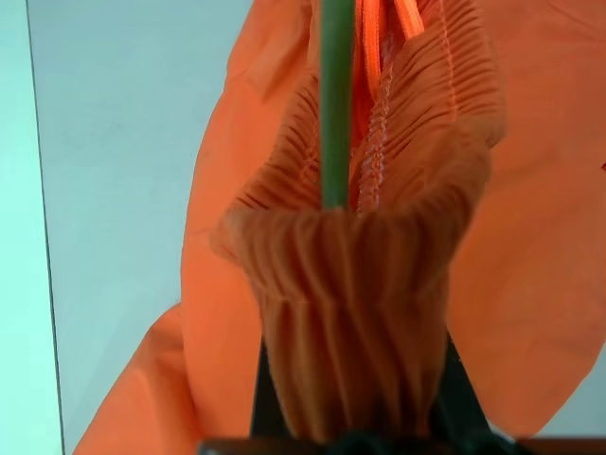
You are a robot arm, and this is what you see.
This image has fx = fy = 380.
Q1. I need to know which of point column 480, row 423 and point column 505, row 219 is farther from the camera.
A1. point column 505, row 219

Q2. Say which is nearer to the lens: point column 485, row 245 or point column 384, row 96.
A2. point column 384, row 96

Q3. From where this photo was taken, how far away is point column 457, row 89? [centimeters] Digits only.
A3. 9.0

